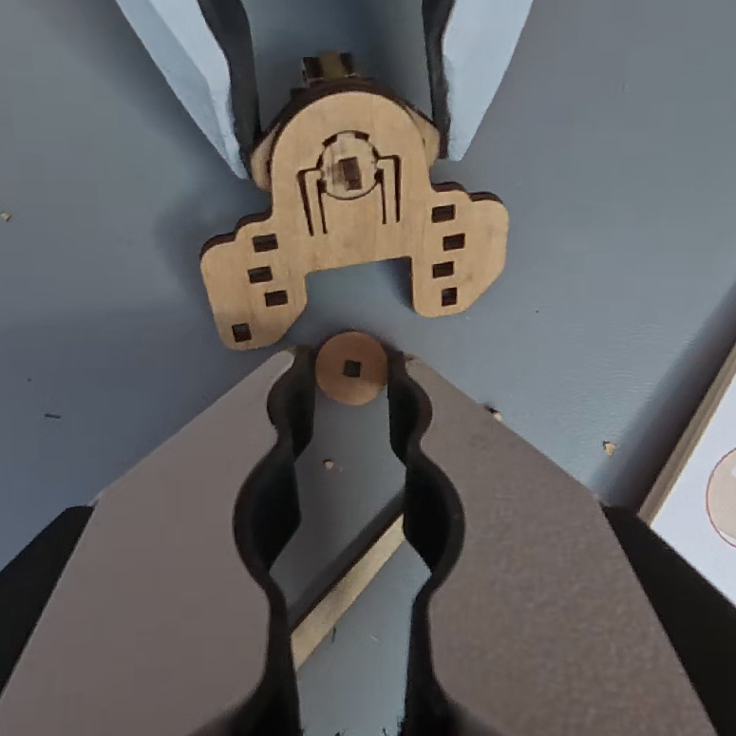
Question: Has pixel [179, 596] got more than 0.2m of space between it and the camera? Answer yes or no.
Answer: No.

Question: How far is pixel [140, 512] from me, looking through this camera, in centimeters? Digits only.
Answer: 9.3

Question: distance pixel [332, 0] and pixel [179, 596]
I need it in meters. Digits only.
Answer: 0.121

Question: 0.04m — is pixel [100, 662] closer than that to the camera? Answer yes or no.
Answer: No.

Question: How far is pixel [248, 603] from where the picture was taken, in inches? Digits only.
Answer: 3.1

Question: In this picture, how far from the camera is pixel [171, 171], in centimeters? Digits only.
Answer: 15.3

